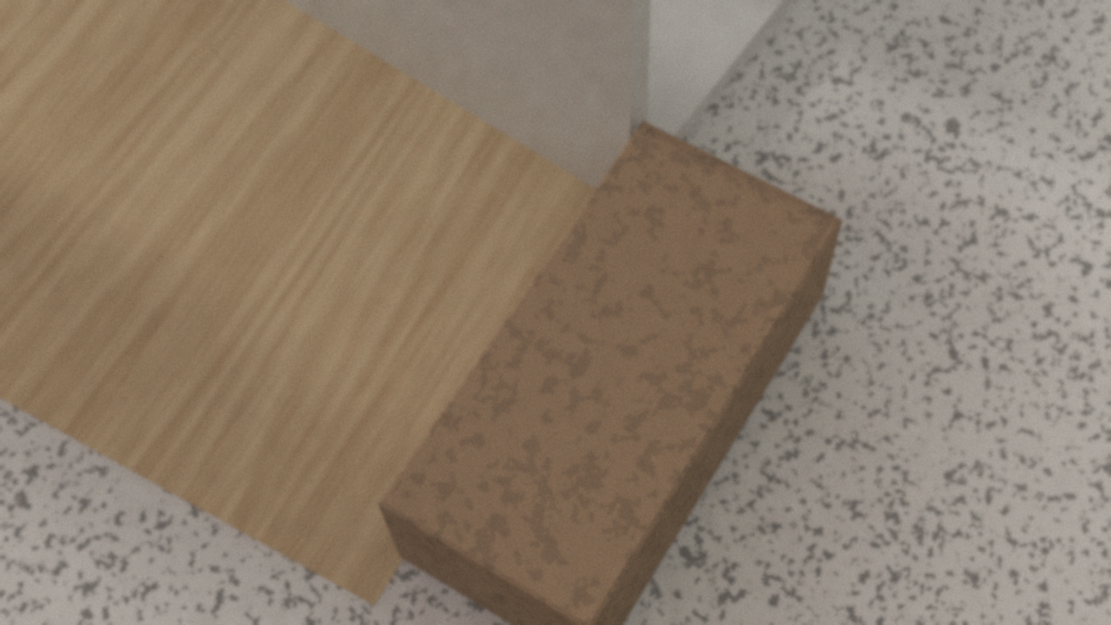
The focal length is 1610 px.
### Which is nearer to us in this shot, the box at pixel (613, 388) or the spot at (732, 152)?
the box at pixel (613, 388)

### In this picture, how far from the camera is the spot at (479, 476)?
12.3 inches

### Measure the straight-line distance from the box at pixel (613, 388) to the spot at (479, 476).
1.2 inches

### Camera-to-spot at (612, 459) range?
12.3 inches

